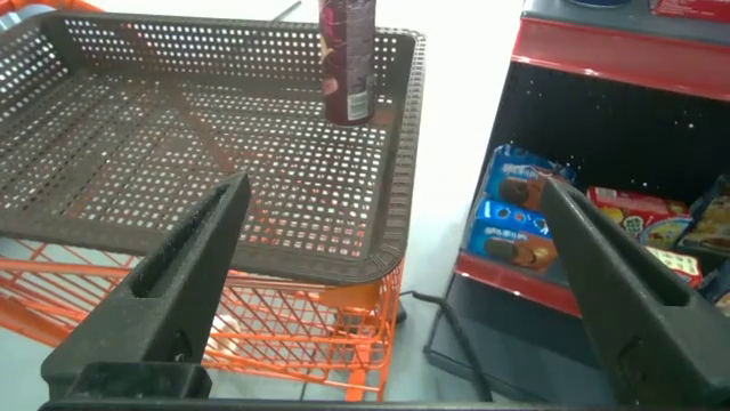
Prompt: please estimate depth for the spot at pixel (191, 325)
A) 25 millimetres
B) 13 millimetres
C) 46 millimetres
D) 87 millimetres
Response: D)

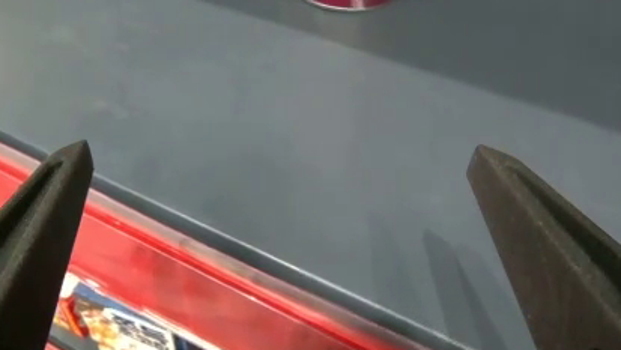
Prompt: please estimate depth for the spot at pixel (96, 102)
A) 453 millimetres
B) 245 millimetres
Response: B)

